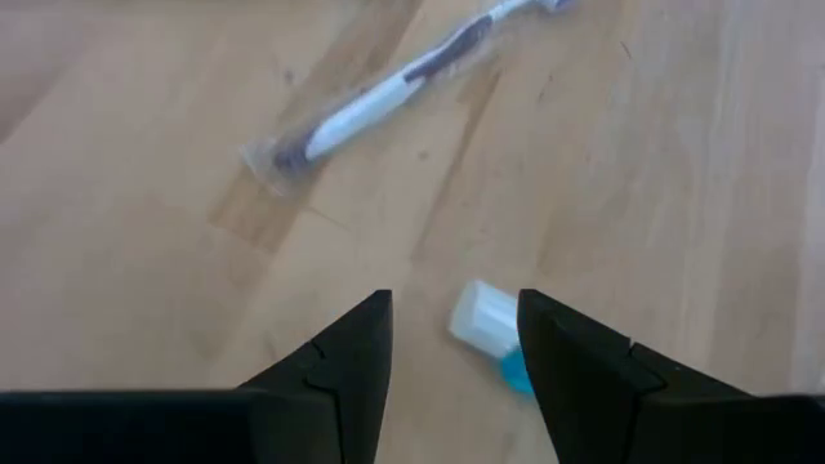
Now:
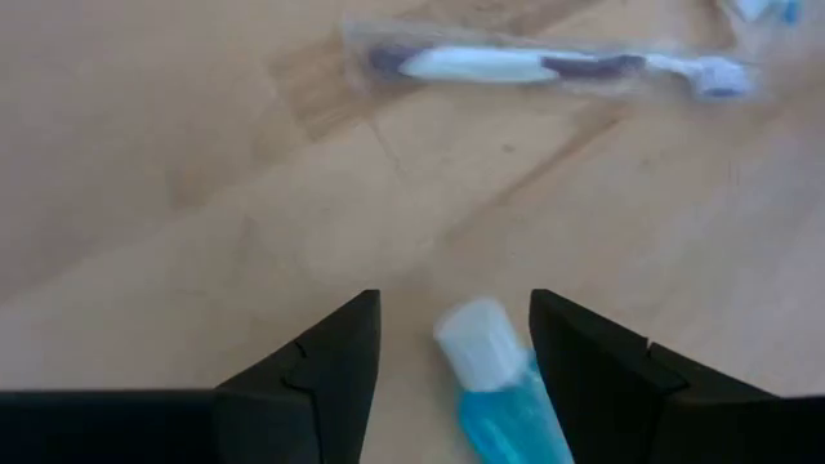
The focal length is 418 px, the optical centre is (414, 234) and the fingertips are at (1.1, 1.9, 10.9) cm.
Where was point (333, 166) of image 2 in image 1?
[300, 259]
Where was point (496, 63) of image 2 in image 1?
[373, 104]
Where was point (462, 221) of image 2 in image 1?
[422, 234]
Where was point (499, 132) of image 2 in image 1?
[408, 150]
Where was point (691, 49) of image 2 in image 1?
out of view
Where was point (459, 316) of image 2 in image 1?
[461, 305]
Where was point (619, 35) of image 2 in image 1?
[454, 14]
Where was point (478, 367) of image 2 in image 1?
[495, 335]
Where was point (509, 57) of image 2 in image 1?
[380, 93]
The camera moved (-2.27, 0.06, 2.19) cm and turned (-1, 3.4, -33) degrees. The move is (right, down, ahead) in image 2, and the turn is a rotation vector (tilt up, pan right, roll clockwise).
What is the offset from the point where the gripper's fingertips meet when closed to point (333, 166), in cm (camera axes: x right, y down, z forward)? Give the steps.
Same point in image 1: (300, 259)
Lens distortion: small
With the camera's turn undone = (300, 259) rotated by (1, -3.4, 33) degrees = (281, 178)
Shift in x = 281 − 333 = -52 px
Pixels from centre = 281 − 414 = -133 px
Depth = (focal length × move right − pixels from centre × move ahead) / shift = (418 × (-2.27) − (-133) × 2.19) / (-52) = (-948.86 − (-291.27)) / (-52) = -657.59 / (-52) = 12.6 cm
Right of the camera = (x − centre x) × depth / focal length = (333 − 414) × 12.6 / 418 = -2.4 cm
Down from the camera = (y − centre y) × depth / focal length = (166 − 234) × 12.6 / 418 = -2.0 cm
Offset = (right, down, depth) − fingertips = (-2.4, -2.0, 12.6) − (1.1, 1.9, 10.9) = (-3.5, -3.9, 1.7) cm
If I closed now, would that point be between the fingertips? no
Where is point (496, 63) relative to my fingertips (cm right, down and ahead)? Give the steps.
Same point in image 1: (373, 104)
Lens distortion: small
With the camera's turn undone = (373, 104) rotated by (1, -3.4, 33) degrees = (429, 88)
Shift in x = 429 − 496 = -67 px
Pixels from centre = 429 − 414 = 15 px
Depth = (focal length × move right − pixels from centre × move ahead) / shift = (418 × (-2.27) − 15 × 2.19) / (-67) = (-948.86 − 32.85) / (-67) = -981.71 / (-67) = 14.7 cm
Right of the camera = (x − centre x) × depth / focal length = (496 − 414) × 14.7 / 418 = 2.9 cm
Down from the camera = (y − centre y) × depth / focal length = (63 − 234) × 14.7 / 418 = -6.0 cm
Offset = (right, down, depth) − fingertips = (2.9, -6.0, 14.7) − (1.1, 1.9, 10.9) = (1.8, -7.9, 3.8) cm
If I closed now, would that point be between the fingertips? no
